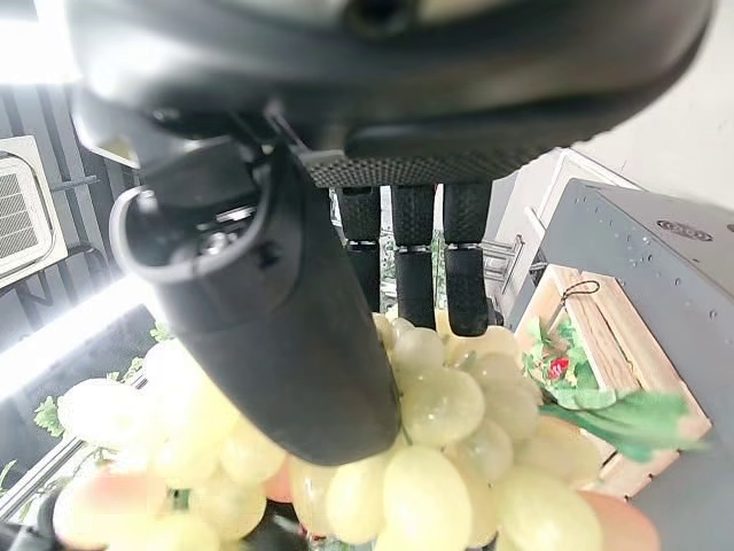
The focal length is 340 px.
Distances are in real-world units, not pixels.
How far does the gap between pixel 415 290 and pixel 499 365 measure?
49 millimetres

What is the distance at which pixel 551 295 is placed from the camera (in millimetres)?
725

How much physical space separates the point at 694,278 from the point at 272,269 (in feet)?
2.29

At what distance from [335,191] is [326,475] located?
87 mm

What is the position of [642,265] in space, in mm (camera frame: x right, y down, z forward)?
(521, -35, 635)

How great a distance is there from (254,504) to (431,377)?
60mm

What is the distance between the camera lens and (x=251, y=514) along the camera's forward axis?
0.306 ft

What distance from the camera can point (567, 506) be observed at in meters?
0.08

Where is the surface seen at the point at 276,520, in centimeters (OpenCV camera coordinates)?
(-2.4, 6.7, 9.7)

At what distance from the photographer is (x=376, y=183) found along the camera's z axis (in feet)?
0.29

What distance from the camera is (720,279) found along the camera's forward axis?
1.582 feet

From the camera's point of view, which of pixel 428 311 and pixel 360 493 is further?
pixel 428 311

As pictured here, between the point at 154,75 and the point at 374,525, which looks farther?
the point at 374,525

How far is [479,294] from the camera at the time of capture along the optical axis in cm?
13.5

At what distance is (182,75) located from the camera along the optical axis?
0.139ft

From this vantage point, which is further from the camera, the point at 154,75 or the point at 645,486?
the point at 645,486

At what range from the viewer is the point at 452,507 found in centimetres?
7.2

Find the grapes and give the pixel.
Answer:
(449, 459)
